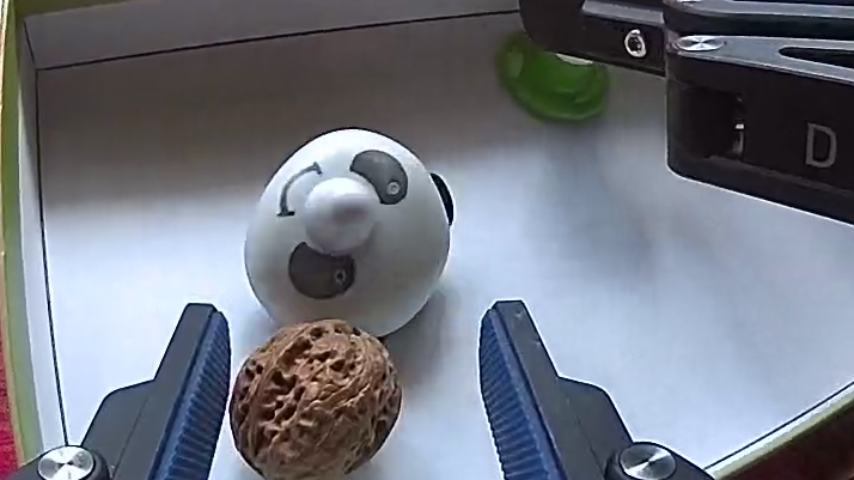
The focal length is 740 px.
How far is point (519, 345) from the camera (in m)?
0.103
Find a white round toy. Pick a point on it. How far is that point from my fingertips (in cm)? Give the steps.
Where the fingertips would meet: pixel (350, 327), depth ≈ 13.1 cm
White round toy: pixel (348, 237), depth ≈ 13.8 cm
Ahead = object depth − fingertip depth = 13.8 − 13.1 = 0.7 cm
Right of the fingertips ≈ 0.0 cm
Down from the fingertips ≈ -1.6 cm
Straight-line distance = √(ahead² + right² + down²) = √(0.7² + 0.0² + (-1.6)²) = 1.7 cm
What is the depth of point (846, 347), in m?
0.161
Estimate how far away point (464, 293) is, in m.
0.160
